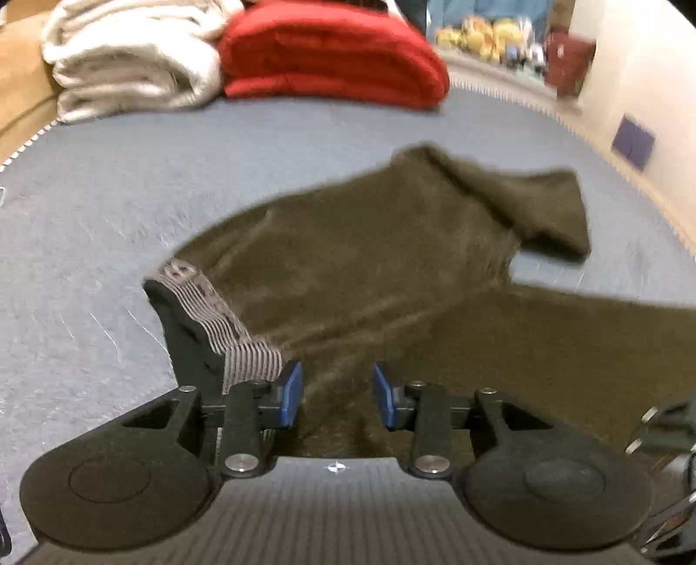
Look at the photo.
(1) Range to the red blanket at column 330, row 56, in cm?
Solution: I'd say 61.9 centimeters.
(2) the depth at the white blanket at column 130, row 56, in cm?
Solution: It's roughly 50.8 centimeters from the lens.
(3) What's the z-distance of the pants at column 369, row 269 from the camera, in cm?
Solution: Around 32.0 centimeters.
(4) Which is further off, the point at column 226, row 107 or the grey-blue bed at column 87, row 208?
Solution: The point at column 226, row 107 is further.
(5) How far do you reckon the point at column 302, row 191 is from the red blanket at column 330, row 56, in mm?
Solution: Straight line: 485 millimeters.
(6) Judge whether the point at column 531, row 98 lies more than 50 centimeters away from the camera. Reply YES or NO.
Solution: YES.
